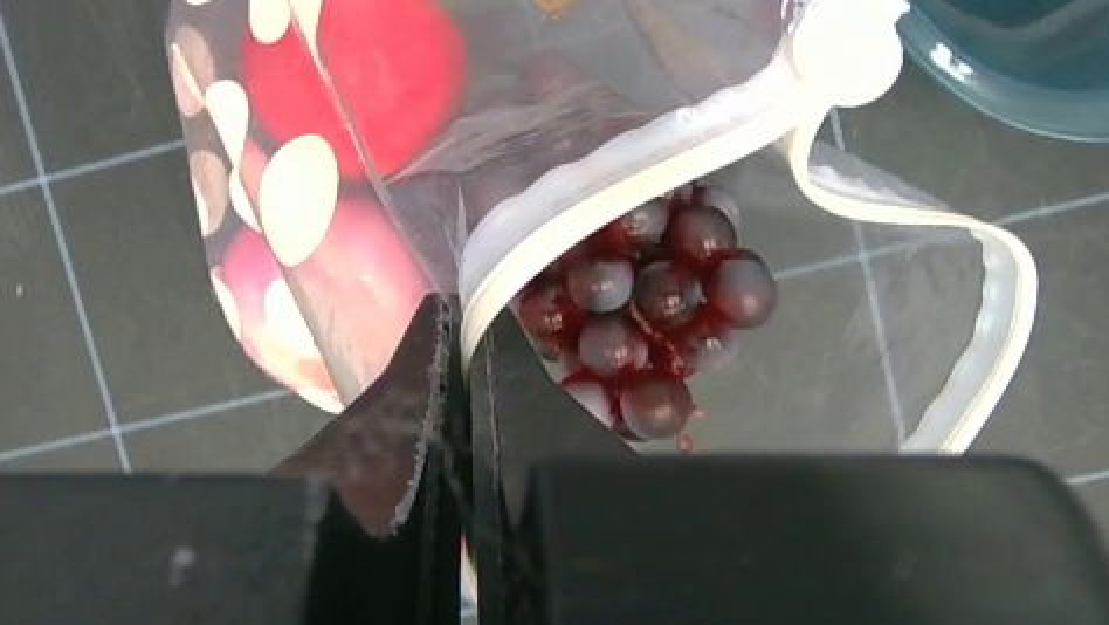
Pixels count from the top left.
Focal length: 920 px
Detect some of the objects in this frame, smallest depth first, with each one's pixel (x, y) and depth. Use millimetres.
red round fruit: [653, 406]; 264 mm
red round fruit: [742, 289]; 266 mm
red round fruit: [597, 284]; 269 mm
red round fruit: [700, 235]; 269 mm
red round fruit: [667, 293]; 270 mm
dark grape bunch: [667, 291]; 270 mm
red round fruit: [609, 345]; 271 mm
red round fruit: [546, 312]; 281 mm

